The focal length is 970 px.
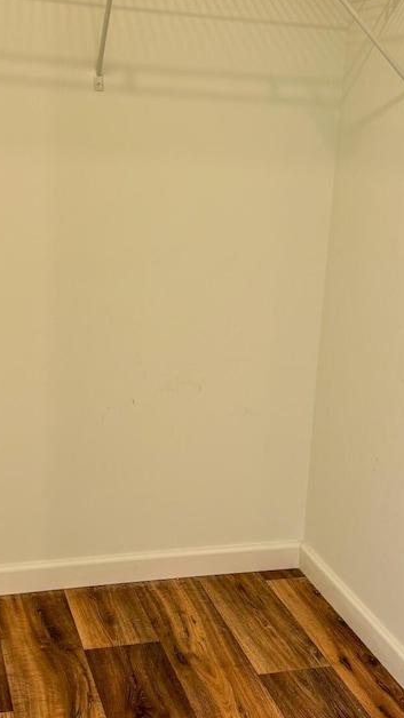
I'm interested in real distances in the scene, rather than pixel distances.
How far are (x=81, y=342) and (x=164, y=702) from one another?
3.13 ft

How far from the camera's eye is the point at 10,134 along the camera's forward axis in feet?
8.05

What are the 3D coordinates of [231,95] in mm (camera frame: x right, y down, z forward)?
(81, -716, 2623)

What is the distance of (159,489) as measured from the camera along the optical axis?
2820mm

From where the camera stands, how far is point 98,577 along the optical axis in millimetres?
2810

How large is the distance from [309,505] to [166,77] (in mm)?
1324

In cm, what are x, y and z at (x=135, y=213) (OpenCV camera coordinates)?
(-18, -39, 260)

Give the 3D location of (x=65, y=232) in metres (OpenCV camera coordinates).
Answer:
(-0.36, -0.33, 2.55)

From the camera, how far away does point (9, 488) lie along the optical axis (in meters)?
2.67

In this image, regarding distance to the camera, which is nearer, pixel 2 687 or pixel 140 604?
pixel 2 687

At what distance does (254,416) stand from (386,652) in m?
0.76

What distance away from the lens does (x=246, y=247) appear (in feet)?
8.93

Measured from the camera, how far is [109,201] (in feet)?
8.43

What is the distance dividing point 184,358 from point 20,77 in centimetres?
87

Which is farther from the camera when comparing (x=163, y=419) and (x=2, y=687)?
(x=163, y=419)

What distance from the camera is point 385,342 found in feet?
8.10

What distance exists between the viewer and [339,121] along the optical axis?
8.93 ft

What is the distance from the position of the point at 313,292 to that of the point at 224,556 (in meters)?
0.83

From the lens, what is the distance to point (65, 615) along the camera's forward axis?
2.63 m

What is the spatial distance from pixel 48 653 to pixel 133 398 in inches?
28.1
